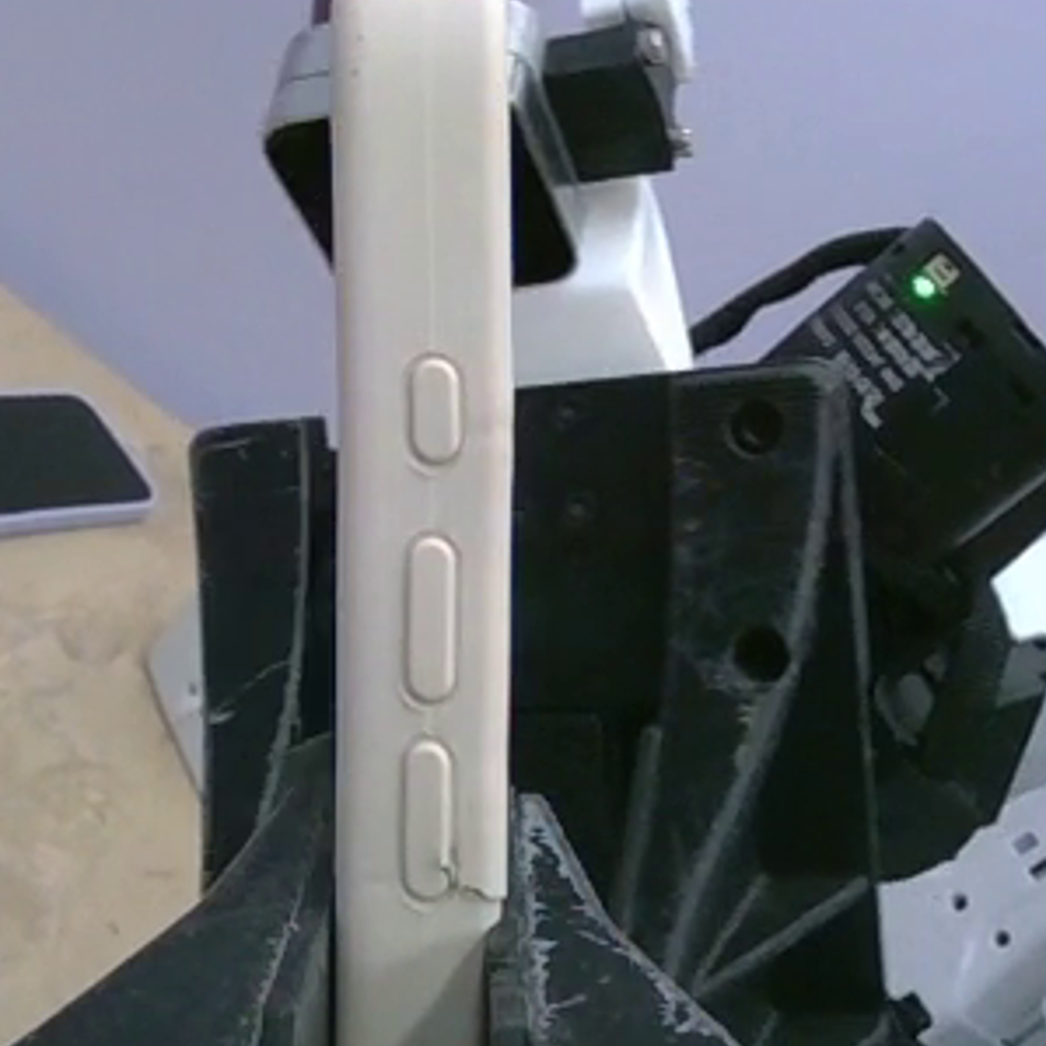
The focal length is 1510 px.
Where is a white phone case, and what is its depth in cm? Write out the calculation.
Position in the image: (414, 71)
Opposite edges: (337, 661), (509, 661)
Span in the image = 509 − 337 = 172 px
True span ≈ 1.1 cm
Depth = focal length × true span / span in the image = 1510 × 1.1 / 172 = 9.7 cm
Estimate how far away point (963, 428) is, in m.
0.283
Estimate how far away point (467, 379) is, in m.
0.098
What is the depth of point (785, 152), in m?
0.709
